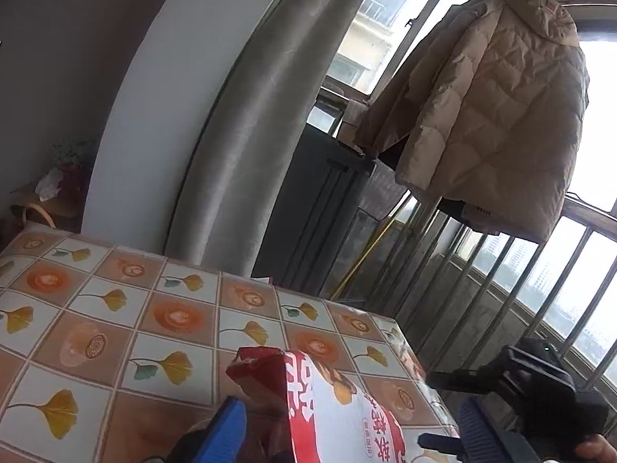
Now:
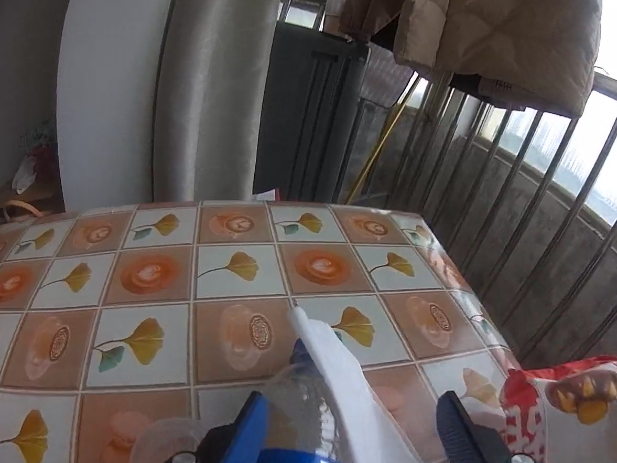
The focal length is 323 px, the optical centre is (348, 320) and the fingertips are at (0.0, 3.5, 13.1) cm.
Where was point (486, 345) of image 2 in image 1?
[441, 424]
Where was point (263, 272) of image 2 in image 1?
[271, 340]
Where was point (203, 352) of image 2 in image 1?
[224, 387]
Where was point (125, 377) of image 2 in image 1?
[158, 389]
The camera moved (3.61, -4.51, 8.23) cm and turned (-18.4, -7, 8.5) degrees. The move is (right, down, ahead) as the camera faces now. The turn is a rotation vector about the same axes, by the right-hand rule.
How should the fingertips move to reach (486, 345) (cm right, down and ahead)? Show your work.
In image 1: (441, 424)
Lens distortion: too large to triangulate
Estimated depth ≈ 33.9 cm
Right of the camera ≈ 15.5 cm
Down from the camera ≈ 2.9 cm
From the fingertips = (right, down, depth) − fingertips = (15.5, 2.9, 33.9) − (0.0, 3.5, 13.1) = (15.5, -0.6, 20.8) cm
If I closed now, would that point be between the fingertips? no
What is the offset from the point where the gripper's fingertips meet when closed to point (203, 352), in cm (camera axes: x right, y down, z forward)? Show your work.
In image 1: (224, 387)
Lens distortion: small
With the camera's turn undone = (224, 387) rotated by (18.4, 7, -8.5) degrees = (273, 296)
Disparity in x = 273 − 203 = 70 px
Pixels from centre = 273 − 348 = -75 px
Depth = (focal length × move right − pixels from centre × move ahead) ÷ disparity = (323 × 3.61 − (-75) × 8.23) ÷ 70 = (1166.03 − (-617.25)) ÷ 70 = 1783.28 ÷ 70 = 25.5 cm
Right of the camera ≈ -12.5 cm
Down from the camera ≈ 2.8 cm
From the fingertips = (right, down, depth) − fingertips = (-12.5, 2.8, 25.5) − (0.0, 3.5, 13.1) = (-12.5, -0.7, 12.4) cm
If I closed now, would that point be between the fingertips? no
